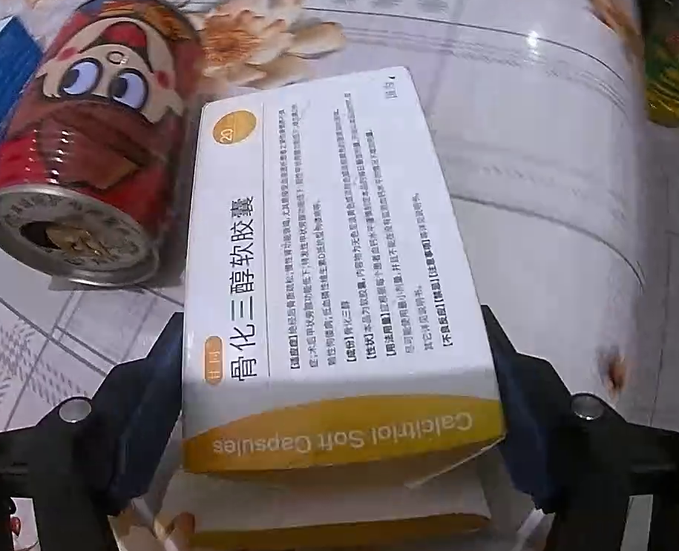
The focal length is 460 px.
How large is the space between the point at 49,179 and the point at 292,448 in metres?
0.09

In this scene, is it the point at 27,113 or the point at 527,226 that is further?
the point at 527,226

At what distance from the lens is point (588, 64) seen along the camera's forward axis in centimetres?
16.8

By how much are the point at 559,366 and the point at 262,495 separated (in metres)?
0.09

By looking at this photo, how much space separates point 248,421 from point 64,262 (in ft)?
0.29

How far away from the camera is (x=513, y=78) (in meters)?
0.17

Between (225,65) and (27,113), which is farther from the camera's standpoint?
(225,65)

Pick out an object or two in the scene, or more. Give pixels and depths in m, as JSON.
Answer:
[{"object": "flowered tablecloth", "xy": [519, 27], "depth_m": 0.180}]

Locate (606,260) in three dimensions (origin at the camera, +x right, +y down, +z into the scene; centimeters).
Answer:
(8.9, -0.2, 13.5)

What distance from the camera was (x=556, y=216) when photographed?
0.14 m

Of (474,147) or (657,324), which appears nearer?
(474,147)

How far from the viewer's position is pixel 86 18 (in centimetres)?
11.8

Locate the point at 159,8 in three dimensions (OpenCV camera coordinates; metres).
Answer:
(-0.065, -0.093, 0.133)

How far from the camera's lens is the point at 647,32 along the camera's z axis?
0.60m

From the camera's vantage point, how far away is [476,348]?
0.305 ft

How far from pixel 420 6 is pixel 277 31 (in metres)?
0.07

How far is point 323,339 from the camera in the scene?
0.10 meters

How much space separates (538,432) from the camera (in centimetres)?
7.4
